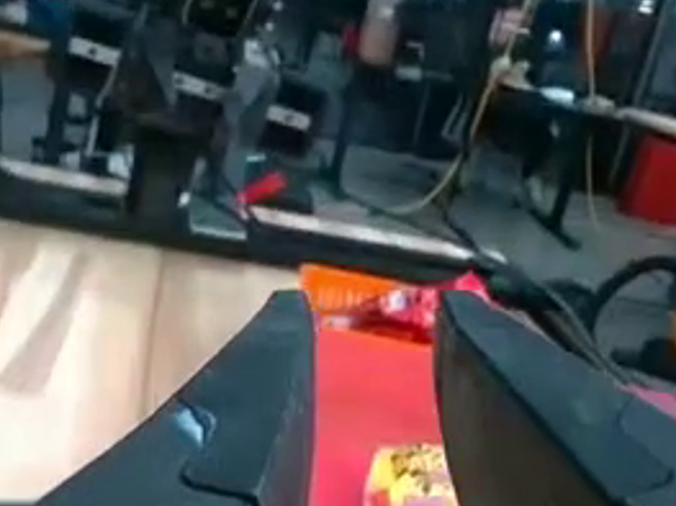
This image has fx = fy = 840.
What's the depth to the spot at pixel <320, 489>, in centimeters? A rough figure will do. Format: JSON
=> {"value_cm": 46}
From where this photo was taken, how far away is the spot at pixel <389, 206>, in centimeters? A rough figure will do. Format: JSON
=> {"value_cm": 400}
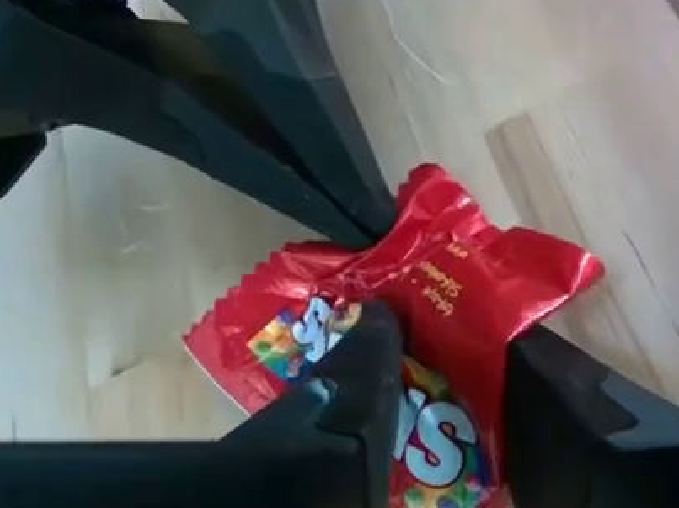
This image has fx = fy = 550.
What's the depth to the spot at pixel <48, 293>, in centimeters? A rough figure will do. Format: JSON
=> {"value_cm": 18}
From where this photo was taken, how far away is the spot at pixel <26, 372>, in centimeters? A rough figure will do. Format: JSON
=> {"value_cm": 18}
